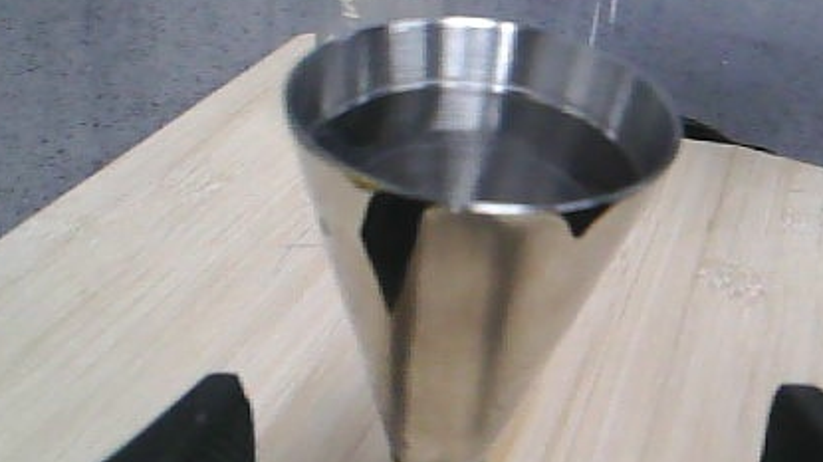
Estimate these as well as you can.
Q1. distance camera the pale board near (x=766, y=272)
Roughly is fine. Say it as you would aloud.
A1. Thirty centimetres

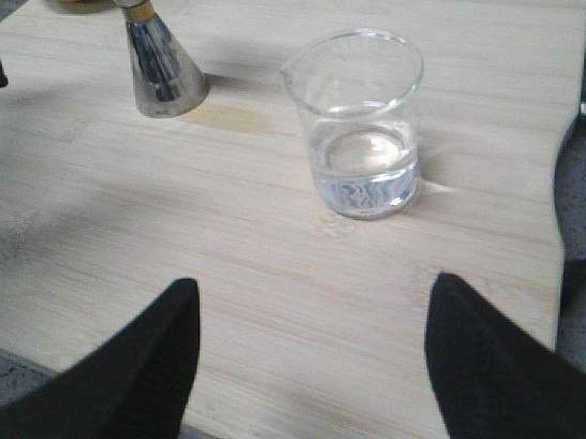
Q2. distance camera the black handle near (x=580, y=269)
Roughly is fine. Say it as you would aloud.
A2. Nineteen centimetres

